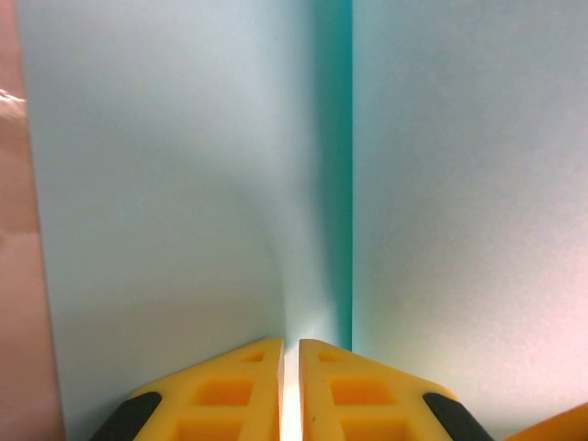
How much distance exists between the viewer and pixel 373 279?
0.103 meters

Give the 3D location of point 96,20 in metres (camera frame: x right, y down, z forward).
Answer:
(-0.025, -0.026, 0.046)

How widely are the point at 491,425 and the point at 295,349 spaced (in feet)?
0.195

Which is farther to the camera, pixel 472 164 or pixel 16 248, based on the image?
pixel 472 164

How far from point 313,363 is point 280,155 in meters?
0.044

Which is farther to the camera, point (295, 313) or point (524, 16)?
point (295, 313)

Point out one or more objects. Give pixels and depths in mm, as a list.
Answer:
- sheet (184, 184): 61 mm

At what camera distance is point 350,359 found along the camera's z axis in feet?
0.253

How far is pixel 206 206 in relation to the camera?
0.214ft

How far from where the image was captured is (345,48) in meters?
0.093

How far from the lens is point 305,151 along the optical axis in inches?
3.35

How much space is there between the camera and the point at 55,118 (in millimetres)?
45

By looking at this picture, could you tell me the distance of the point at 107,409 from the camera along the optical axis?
0.062m

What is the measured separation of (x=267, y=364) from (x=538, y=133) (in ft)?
0.241

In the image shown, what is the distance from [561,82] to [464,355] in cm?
6.7

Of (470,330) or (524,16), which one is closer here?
(524,16)

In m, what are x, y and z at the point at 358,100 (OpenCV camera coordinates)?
(0.018, -0.032, 0.093)

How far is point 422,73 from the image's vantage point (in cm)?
8.2
